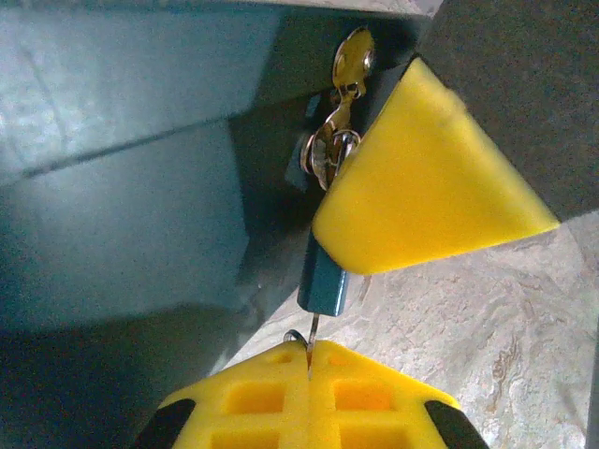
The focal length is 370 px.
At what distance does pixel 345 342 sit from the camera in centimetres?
20.5

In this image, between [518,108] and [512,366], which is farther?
[512,366]

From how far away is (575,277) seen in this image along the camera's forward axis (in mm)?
384

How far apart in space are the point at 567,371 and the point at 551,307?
59 mm

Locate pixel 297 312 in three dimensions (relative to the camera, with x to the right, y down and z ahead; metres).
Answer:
(-0.004, 0.048, 0.199)

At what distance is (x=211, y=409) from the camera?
6.1 centimetres

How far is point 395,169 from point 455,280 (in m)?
0.24

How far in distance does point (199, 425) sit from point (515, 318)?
0.31 m

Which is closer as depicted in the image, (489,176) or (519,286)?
(489,176)

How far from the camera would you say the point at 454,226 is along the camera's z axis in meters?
0.07

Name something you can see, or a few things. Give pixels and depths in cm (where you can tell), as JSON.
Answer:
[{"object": "key", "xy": [313, 332]}, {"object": "small teal sleeve", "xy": [323, 279], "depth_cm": 8.7}]

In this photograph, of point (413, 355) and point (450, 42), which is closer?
point (450, 42)

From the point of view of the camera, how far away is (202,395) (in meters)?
0.07

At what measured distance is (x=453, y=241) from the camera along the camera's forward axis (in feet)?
0.22

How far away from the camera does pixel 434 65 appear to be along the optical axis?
0.06 m

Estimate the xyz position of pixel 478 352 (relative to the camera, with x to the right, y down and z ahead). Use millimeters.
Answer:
(122, 89, 255)

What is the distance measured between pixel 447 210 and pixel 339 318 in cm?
15.7

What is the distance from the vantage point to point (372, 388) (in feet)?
0.23
